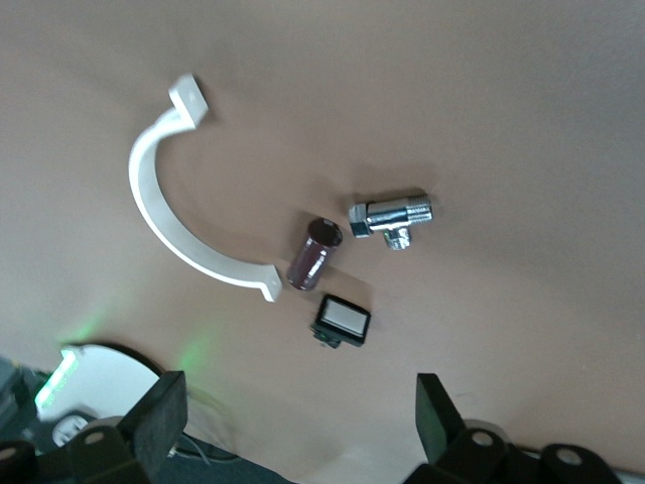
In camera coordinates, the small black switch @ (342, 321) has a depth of 0.362 metres.
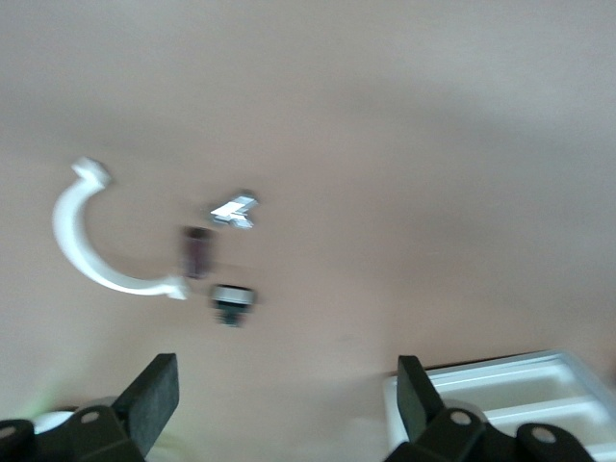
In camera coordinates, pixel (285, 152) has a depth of 0.428 metres.
